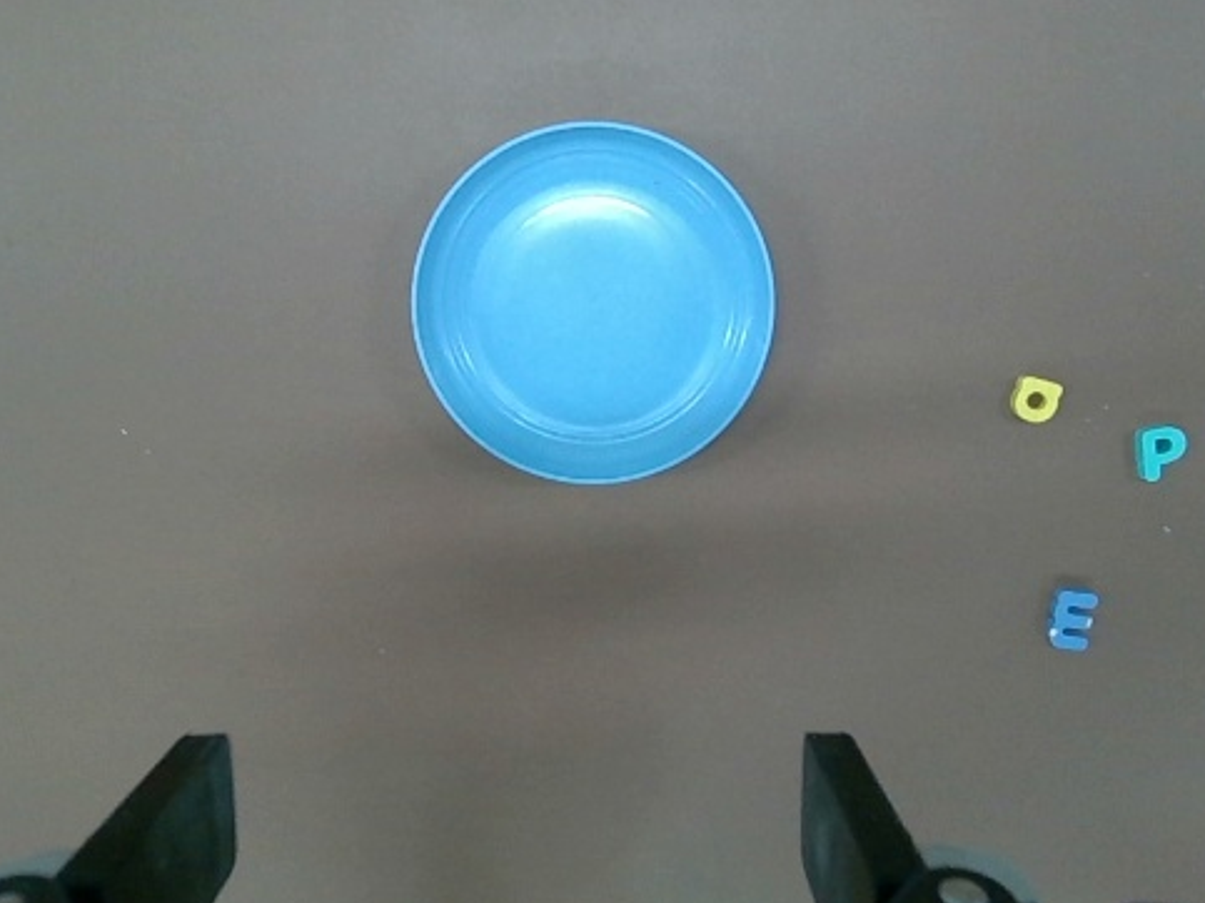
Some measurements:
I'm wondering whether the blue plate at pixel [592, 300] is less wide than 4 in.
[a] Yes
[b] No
[b] No

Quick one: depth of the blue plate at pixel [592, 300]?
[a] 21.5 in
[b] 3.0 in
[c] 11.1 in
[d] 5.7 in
[a] 21.5 in

